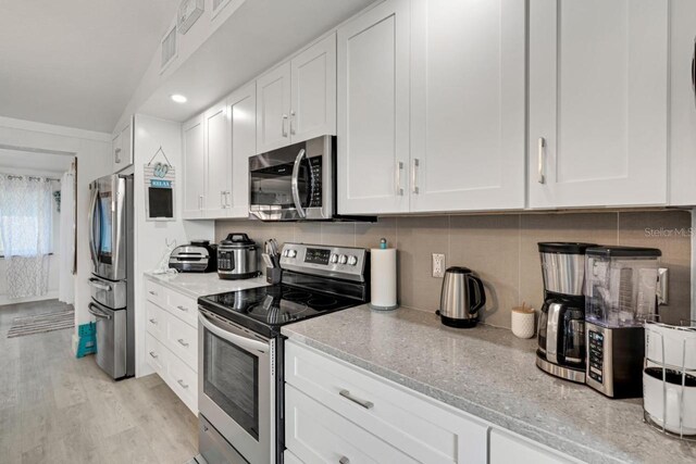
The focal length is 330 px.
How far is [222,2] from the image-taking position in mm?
1612

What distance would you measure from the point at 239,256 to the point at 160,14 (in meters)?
1.77

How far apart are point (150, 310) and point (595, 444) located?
3.07m

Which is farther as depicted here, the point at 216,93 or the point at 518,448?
the point at 216,93

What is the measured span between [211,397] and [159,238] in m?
1.76

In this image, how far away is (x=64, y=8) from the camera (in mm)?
2197

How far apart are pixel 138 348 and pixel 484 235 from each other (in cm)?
302

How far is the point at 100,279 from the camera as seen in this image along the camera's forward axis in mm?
3084

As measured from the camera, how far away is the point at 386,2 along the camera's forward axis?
138 centimetres

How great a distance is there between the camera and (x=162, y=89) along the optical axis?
7.80ft

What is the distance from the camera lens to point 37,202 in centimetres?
577

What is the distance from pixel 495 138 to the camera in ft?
3.46

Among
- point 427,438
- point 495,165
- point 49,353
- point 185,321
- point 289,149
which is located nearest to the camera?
point 427,438

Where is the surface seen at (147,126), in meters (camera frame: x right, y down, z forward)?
(-1.76, -0.92, 2.92)

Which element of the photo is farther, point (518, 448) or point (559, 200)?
point (559, 200)

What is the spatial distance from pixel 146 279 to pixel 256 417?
201 cm

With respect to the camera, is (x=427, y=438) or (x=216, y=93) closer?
(x=427, y=438)

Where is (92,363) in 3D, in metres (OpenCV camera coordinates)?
(-2.51, 1.30, 3.29)

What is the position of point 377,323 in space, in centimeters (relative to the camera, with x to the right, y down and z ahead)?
(13, 39, 142)

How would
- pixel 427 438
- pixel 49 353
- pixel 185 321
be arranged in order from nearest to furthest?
pixel 427 438 < pixel 185 321 < pixel 49 353

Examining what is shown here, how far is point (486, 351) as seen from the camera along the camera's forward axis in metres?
1.10

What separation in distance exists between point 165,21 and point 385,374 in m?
2.72

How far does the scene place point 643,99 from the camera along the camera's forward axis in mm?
789
